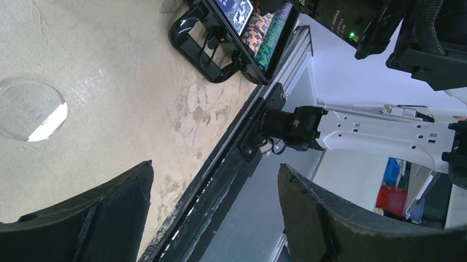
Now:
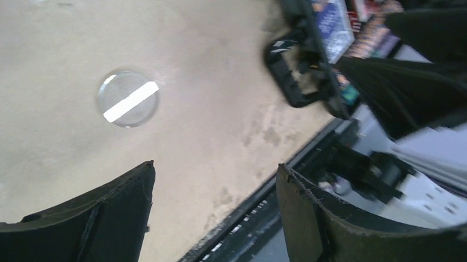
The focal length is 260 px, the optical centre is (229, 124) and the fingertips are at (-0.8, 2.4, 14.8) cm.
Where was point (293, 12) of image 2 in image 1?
out of view
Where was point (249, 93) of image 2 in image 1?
[166, 78]
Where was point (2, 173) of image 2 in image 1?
out of view
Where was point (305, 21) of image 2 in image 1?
out of view
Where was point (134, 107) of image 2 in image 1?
[37, 117]
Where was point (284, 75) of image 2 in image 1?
[196, 54]
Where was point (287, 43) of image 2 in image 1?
[191, 21]
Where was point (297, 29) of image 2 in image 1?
[196, 6]
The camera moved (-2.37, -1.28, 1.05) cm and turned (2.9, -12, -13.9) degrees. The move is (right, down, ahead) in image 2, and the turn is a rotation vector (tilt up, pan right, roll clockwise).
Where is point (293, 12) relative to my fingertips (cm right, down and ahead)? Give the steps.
Same point in image 1: out of view, so can't triangulate
Depth by eye ≈ 31.7 cm
Right of the camera ≈ 7.9 cm
Down from the camera ≈ -13.9 cm
From the fingertips = (right, down, depth) - fingertips = (7.9, -13.9, 31.7) - (-0.8, 2.4, 14.8) = (8.7, -16.3, 16.9) cm
If I closed now, would that point be between the fingertips? no
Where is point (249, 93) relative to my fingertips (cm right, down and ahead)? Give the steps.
Same point in image 1: (166, 78)
Lens distortion: small
Without the rotation = (166, 78) rotated by (-2.9, 12, 13.9) degrees = (232, 85)
Disparity in x = 232 - 249 = -17 px
Pixels from centre = 232 - 229 = 3 px
Depth = (focal length · move right - pixels from centre · move ahead) / disparity = (260 · (-2.37) - 3 · 1.05) / (-17) = (-616.2 - 3.15) / (-17) = -619.35 / (-17) = 36.4 cm
Right of the camera = (x - centre x) · depth / focal length = (249 - 229) · 36.4 / 260 = 2.8 cm
Down from the camera = (y - centre y) · depth / focal length = (93 - 124) · 36.4 / 260 = -4.3 cm
From the fingertips = (right, down, depth) - fingertips = (2.8, -4.3, 36.4) - (-0.8, 2.4, 14.8) = (3.6, -6.7, 21.6) cm
If I closed now, would that point be between the fingertips? no
